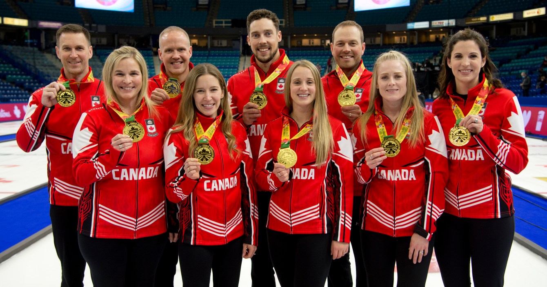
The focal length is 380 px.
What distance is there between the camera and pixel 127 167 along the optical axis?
7.36 ft

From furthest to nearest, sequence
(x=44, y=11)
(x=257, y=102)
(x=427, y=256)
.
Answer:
1. (x=44, y=11)
2. (x=257, y=102)
3. (x=427, y=256)

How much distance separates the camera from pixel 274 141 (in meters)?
2.46

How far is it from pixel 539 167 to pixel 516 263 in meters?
4.79

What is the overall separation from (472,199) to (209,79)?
1.79 meters

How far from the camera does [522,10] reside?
79.8 ft

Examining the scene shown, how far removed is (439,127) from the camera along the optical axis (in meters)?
2.32

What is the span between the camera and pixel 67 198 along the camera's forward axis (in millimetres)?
2600

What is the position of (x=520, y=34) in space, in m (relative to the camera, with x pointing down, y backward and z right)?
(-7.77, -27.06, 17.66)

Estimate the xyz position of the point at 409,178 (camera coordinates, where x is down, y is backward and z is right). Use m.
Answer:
(0.21, -2.28, 0.82)

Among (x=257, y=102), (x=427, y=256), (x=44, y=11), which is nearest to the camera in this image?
(x=427, y=256)

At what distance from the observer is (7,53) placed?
23875 millimetres

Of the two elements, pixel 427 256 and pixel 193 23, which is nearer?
pixel 427 256

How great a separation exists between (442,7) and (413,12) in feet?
6.97

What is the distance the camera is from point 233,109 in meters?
3.10

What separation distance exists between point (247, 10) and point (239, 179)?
3165 centimetres

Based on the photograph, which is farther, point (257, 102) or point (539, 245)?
point (539, 245)

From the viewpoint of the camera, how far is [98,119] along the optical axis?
7.43 ft

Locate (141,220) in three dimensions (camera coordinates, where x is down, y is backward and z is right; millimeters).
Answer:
(458, -2266, -787)

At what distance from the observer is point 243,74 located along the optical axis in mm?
3182

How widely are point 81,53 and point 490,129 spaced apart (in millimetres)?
2826

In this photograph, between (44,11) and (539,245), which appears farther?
(44,11)

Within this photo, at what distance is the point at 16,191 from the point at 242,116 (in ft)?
16.0
